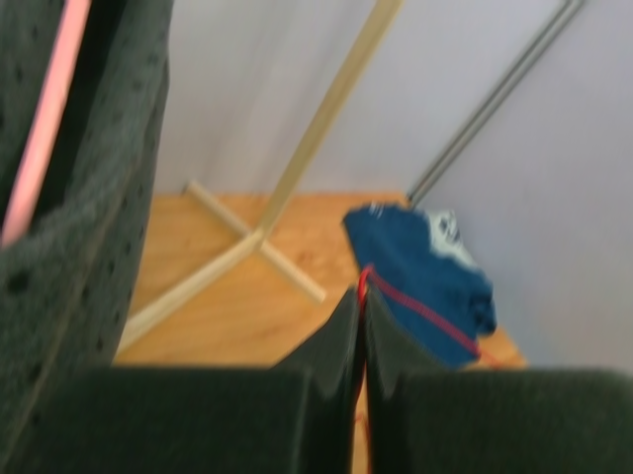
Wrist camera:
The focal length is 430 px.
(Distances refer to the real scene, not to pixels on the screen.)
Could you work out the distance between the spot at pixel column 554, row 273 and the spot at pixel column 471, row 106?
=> Around 38.3cm.
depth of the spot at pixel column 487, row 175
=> Around 89.7cm.
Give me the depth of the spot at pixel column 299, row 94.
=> Around 64.3cm.
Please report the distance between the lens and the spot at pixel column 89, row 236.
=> Around 9.4cm.
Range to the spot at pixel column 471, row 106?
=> Around 86.7cm.
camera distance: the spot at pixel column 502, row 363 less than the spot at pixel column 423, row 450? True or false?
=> False.
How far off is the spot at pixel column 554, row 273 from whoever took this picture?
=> Around 79.8cm.
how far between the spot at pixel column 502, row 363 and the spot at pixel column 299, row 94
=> Around 59.6cm.
